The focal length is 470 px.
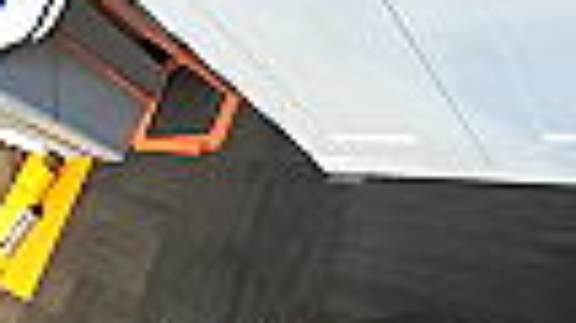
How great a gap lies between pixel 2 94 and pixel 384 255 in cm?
116.5

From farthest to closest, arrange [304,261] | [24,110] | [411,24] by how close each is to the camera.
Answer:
1. [24,110]
2. [304,261]
3. [411,24]

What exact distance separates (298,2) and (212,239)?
0.85 meters

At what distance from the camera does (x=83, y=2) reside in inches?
56.59

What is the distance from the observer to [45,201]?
1.86 m

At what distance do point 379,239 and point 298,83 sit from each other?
1.402 feet

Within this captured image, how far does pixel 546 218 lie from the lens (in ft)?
3.02

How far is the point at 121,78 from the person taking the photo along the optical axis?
5.192 feet

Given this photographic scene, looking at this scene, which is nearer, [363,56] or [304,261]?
[363,56]

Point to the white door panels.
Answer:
(449, 8)

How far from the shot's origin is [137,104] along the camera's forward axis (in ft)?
5.46

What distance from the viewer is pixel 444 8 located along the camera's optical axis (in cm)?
59.2

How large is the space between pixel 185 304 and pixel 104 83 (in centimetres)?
78.8

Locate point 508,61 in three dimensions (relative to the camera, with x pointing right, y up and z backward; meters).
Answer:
(0.294, 0.134, -0.656)

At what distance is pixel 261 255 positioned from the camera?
1.23 m

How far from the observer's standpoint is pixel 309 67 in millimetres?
801

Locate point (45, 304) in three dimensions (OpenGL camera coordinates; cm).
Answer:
(-86.5, -51.1, -162.1)

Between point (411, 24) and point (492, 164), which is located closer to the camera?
point (411, 24)
